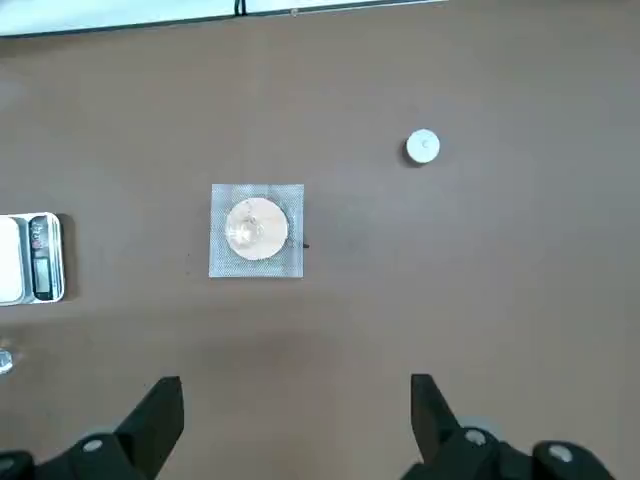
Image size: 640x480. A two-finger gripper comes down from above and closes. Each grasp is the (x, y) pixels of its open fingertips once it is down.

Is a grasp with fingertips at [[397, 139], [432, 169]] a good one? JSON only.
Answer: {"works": true}

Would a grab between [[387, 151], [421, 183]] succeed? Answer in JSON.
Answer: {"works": false, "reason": "slips"}

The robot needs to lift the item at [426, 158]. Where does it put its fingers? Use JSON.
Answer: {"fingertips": [[403, 135], [434, 165]]}

